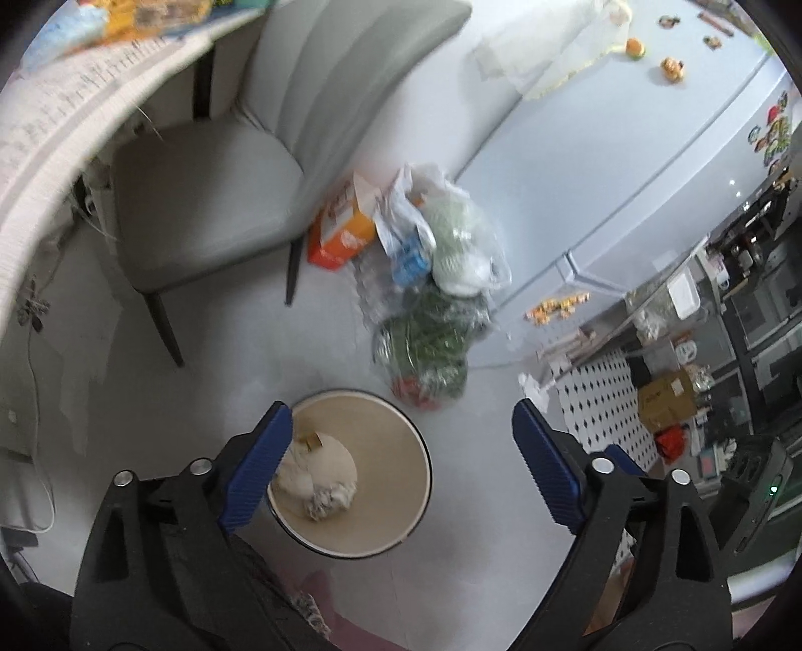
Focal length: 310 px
Would the chair at x=210, y=200 survive a crop that discards the left half of the image?
A) no B) yes
A
Scanning the photo from the right edge inward, does the chair at x=210, y=200 show up earlier than the bagged greens at x=426, y=345?
A) no B) yes
A
If an editor dragged the two together until they overlapped, respecting occlusion by depth, which of the chair at x=210, y=200 or the bagged greens at x=426, y=345 would stay fully visible?
A) the bagged greens B) the chair
B
